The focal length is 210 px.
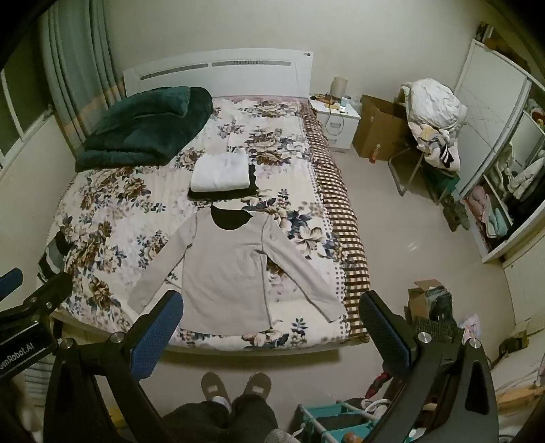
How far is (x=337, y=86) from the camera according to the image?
1458 millimetres

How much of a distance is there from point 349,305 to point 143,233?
81.3 centimetres

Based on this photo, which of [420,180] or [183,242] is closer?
[183,242]

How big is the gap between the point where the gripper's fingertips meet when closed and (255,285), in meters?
0.55

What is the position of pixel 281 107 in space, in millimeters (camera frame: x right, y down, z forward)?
(82, -909, 1358)

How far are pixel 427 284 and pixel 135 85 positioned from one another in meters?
2.79

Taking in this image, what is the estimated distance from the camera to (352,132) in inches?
62.31

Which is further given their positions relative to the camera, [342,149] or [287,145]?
[342,149]

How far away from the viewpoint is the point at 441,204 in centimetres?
159.3

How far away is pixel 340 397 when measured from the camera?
77.5cm

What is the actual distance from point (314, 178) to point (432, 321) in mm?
996

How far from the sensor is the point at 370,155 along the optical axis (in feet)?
5.80

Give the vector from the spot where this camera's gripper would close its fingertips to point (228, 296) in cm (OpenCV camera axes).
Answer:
(-13.4, 17.3, 50.6)

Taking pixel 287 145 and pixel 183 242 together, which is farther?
pixel 287 145

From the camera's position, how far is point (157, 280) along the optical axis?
0.64 m

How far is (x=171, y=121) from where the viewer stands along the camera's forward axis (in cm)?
98.1

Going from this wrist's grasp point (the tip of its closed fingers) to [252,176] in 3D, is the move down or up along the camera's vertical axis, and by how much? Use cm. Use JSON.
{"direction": "up", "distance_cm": 27.4}

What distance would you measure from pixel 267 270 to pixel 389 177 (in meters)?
1.65

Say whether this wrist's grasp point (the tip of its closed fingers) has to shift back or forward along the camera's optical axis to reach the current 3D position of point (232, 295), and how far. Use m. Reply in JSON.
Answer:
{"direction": "forward", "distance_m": 0.508}

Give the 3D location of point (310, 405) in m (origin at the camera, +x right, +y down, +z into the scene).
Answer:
(0.197, 0.859, 0.751)

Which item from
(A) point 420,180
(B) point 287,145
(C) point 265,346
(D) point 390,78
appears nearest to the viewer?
(C) point 265,346

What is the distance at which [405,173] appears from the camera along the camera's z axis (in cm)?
173.1

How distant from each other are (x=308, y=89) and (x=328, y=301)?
1.68 metres

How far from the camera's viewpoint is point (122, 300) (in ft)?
1.92

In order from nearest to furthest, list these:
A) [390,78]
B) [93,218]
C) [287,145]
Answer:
[93,218]
[287,145]
[390,78]

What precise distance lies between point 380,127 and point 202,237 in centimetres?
168.2

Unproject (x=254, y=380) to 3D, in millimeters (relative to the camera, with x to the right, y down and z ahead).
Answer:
(-78, 705, 806)
